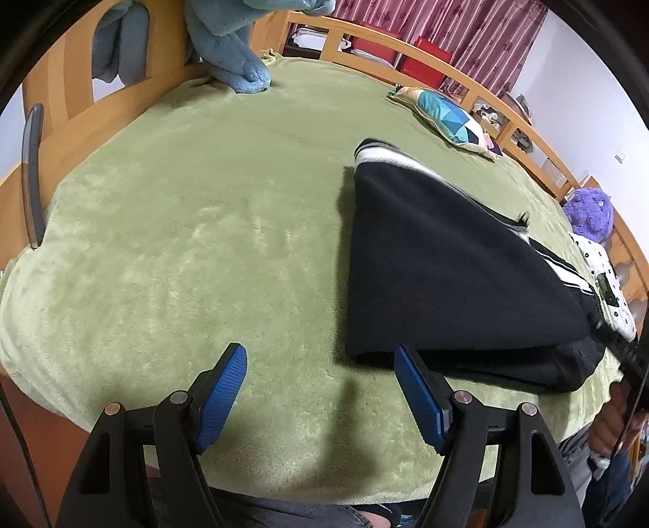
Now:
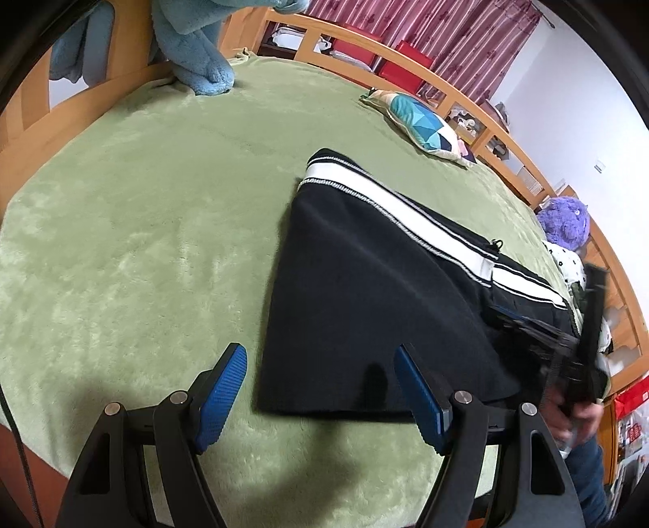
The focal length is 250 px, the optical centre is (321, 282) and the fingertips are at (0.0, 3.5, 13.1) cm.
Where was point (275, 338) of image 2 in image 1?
[357, 296]
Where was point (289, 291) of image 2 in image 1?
[366, 255]
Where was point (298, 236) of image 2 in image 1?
[368, 208]
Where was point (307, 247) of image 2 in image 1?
[379, 218]
